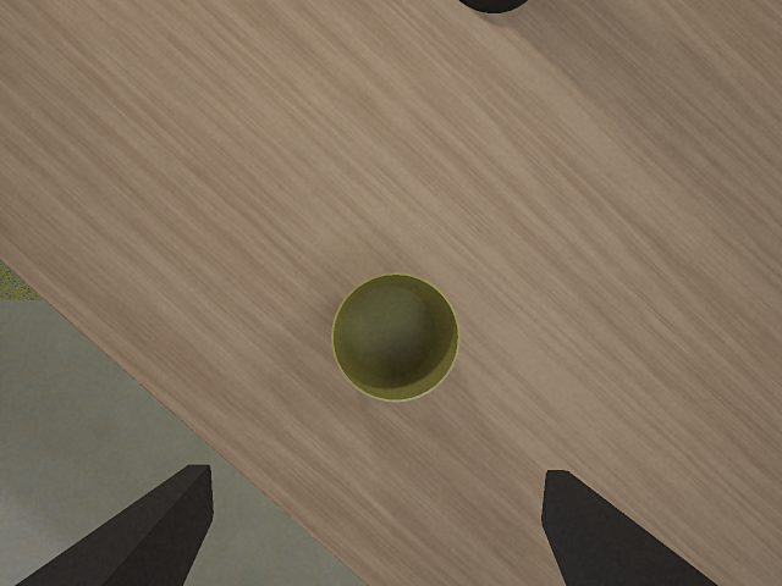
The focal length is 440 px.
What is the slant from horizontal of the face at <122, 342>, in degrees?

0°.

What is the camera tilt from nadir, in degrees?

4°.

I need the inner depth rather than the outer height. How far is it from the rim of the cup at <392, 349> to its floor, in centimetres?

7.8 cm.

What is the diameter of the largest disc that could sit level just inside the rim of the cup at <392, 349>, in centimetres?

8.0 cm.

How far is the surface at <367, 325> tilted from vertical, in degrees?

90°.

